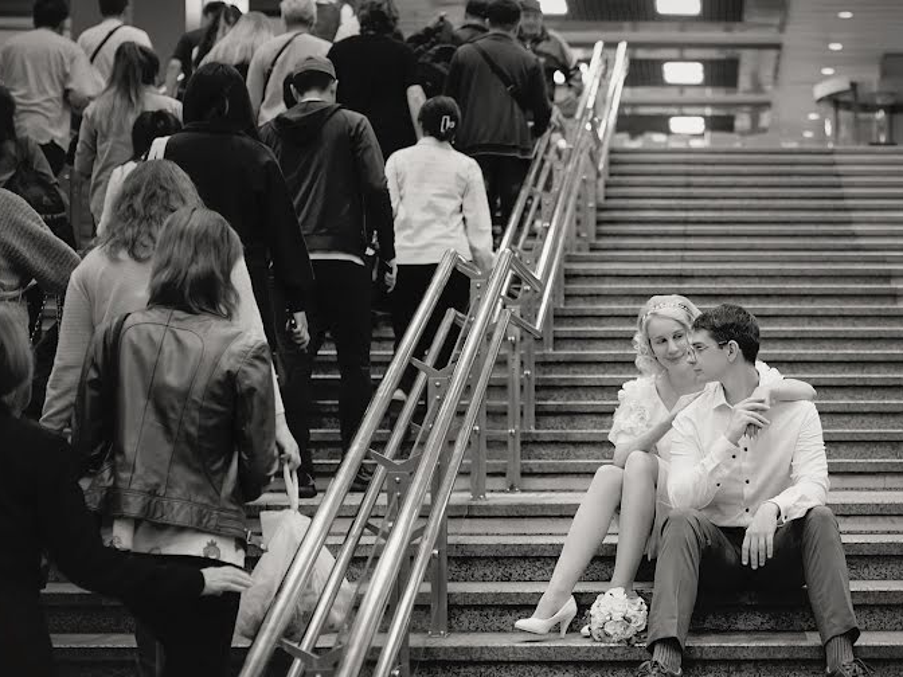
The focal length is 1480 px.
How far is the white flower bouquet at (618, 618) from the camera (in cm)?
462.5
